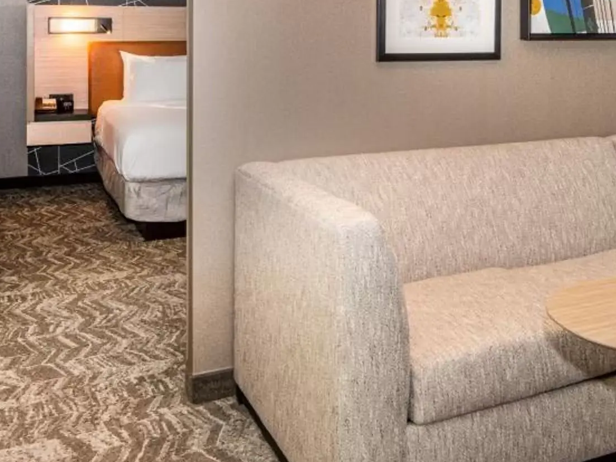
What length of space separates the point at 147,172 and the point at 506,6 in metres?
2.74

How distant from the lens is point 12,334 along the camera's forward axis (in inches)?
156

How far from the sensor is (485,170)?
119 inches

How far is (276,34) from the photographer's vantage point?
10.2 ft

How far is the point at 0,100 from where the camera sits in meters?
7.40

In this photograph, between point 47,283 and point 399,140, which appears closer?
point 399,140

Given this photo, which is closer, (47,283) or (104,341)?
(104,341)

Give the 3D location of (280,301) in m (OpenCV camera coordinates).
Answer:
(-0.06, 0.18, 2.55)

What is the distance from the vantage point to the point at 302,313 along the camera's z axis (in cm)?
235

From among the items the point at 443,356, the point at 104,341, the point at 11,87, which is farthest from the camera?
the point at 11,87

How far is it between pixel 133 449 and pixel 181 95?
4504 millimetres

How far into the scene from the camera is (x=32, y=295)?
452 centimetres

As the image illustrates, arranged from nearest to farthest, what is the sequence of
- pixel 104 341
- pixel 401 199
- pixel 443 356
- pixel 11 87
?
pixel 443 356, pixel 401 199, pixel 104 341, pixel 11 87

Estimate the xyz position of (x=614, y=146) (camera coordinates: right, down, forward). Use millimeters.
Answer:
(1123, -307, 3269)

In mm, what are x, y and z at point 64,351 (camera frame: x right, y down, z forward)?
(-892, 440, 3741)

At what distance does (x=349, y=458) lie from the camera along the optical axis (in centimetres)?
215

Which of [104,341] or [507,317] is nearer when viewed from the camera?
[507,317]

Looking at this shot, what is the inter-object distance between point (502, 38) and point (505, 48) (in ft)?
0.13

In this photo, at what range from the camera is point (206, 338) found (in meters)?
3.22

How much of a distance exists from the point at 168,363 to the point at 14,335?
76 centimetres

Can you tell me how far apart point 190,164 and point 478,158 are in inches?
37.2

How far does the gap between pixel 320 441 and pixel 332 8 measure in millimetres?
1545

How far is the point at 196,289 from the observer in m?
3.19
